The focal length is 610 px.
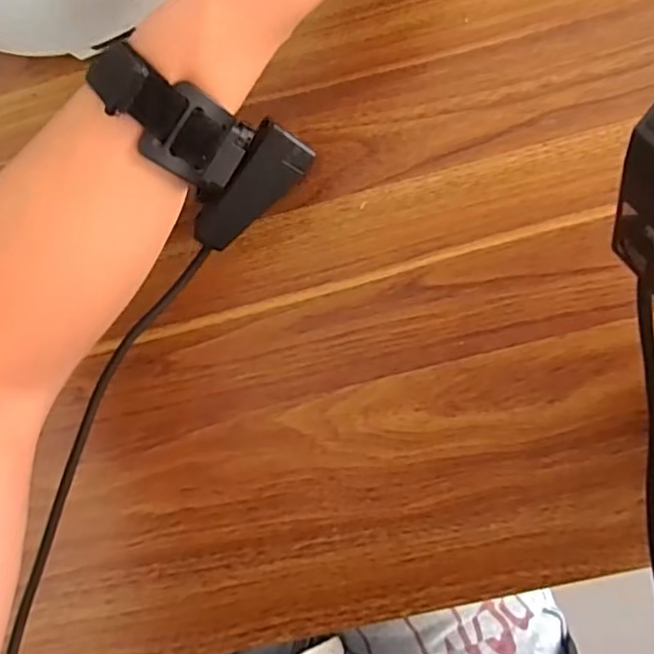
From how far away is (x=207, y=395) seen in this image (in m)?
0.356

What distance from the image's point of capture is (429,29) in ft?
1.080

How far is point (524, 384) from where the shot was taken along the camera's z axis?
0.327 meters

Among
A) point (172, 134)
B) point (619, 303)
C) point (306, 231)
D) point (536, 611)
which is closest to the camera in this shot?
point (172, 134)

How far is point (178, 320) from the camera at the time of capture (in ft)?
1.172

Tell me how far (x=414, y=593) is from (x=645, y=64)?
30.7 centimetres

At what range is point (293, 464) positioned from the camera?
1.143ft

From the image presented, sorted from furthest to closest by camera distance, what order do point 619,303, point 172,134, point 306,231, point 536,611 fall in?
1. point 536,611
2. point 306,231
3. point 619,303
4. point 172,134

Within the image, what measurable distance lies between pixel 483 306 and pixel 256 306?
0.126 m

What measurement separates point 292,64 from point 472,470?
0.812 feet

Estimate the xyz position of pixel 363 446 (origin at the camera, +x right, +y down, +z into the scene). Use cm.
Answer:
(2.0, 6.2, 34.2)

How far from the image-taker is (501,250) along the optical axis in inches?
12.83

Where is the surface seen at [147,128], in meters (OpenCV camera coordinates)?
(-0.073, -0.082, 0.245)

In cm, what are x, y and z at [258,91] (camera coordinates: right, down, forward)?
(-4.0, -13.8, 34.4)

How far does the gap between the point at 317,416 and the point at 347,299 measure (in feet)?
0.216

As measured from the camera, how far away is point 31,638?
14.81 inches

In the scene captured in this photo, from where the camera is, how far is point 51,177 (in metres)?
0.238

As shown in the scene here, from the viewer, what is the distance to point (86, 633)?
370 mm

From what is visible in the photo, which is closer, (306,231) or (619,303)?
(619,303)

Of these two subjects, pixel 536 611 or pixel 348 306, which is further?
pixel 536 611

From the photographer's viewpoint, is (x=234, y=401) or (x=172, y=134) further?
(x=234, y=401)

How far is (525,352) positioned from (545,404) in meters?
0.029

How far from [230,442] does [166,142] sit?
0.577 ft
